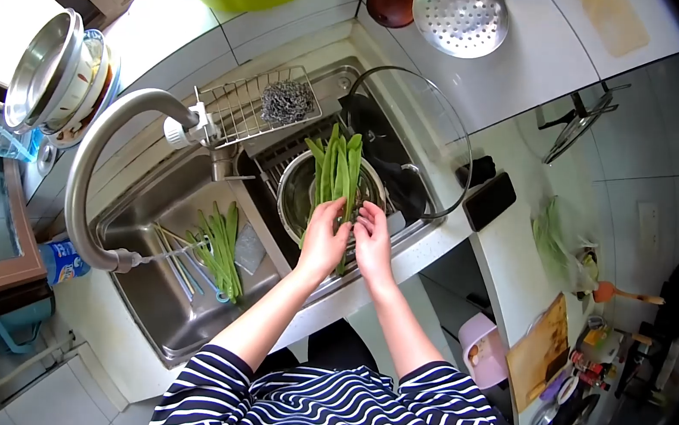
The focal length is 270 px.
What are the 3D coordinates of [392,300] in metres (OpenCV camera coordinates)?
(0.077, 0.124, 0.356)

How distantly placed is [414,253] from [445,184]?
0.161 meters

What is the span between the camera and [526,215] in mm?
560

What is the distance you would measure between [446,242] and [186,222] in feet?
2.237

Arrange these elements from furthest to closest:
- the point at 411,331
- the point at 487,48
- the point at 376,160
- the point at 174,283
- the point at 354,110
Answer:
the point at 174,283 → the point at 354,110 → the point at 376,160 → the point at 411,331 → the point at 487,48

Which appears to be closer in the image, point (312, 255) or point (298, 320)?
point (312, 255)

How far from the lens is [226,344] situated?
273 mm

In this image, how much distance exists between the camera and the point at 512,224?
558 millimetres

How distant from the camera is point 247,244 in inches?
26.35

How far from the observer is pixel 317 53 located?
1.623ft

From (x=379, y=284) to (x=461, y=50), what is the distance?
0.328m

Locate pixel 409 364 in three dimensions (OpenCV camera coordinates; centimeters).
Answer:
(10.8, 22.2, 33.6)

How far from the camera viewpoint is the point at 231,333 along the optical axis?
0.290 metres

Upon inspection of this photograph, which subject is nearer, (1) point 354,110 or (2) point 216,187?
(1) point 354,110

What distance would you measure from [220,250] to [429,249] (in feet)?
1.747

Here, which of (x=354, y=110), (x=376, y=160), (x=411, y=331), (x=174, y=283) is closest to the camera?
(x=411, y=331)

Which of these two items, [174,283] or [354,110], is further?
[174,283]

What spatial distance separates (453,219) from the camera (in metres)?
0.533

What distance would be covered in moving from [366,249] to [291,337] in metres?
0.263

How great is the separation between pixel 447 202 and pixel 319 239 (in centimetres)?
31.4

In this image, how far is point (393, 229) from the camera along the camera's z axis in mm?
565

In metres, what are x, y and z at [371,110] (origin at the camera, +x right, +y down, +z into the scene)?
(0.071, -0.219, 0.538)

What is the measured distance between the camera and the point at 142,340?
434 millimetres
